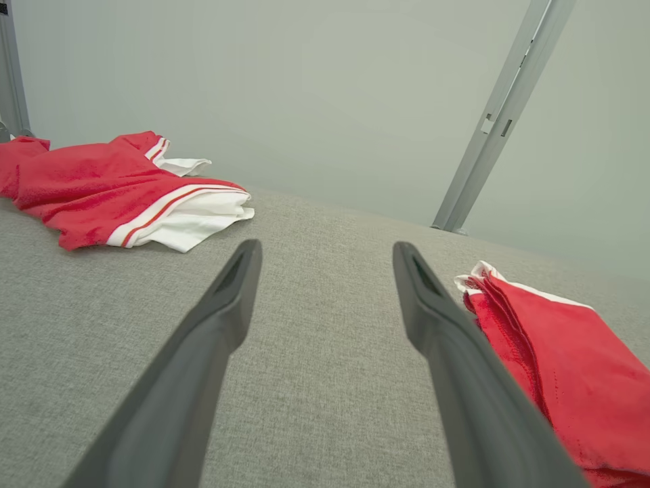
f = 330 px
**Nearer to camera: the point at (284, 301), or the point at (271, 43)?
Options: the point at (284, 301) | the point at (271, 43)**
the point at (284, 301)

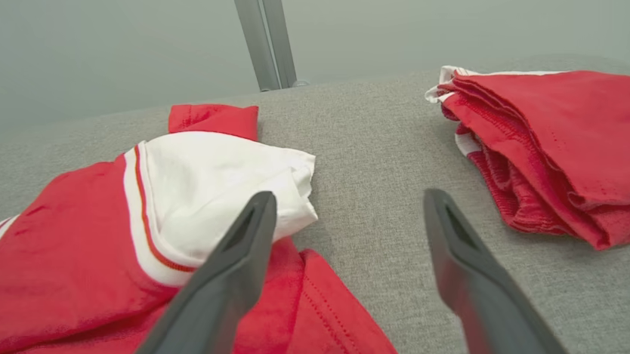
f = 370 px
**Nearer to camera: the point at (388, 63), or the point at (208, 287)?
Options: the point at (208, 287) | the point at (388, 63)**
the point at (208, 287)

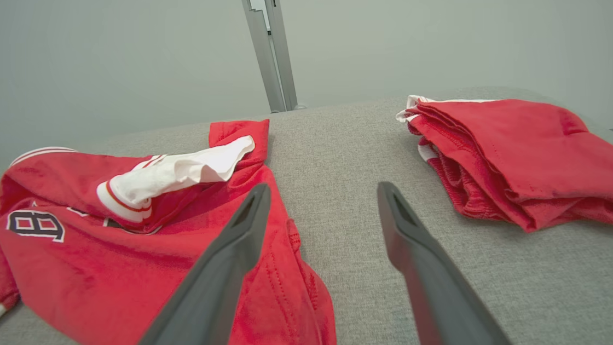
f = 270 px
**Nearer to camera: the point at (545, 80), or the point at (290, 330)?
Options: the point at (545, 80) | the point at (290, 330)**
the point at (290, 330)

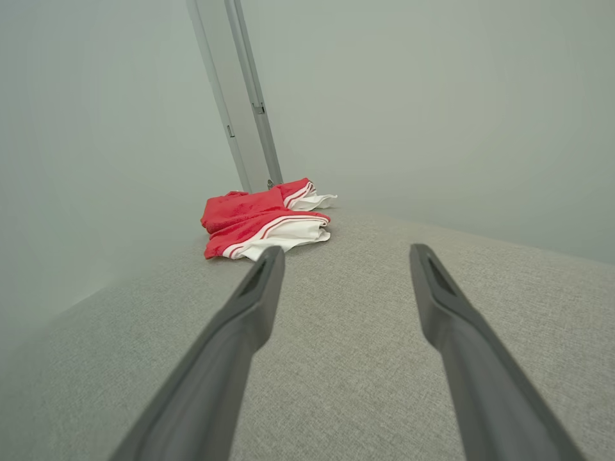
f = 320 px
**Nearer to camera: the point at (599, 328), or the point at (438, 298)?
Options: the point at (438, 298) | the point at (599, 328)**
the point at (438, 298)

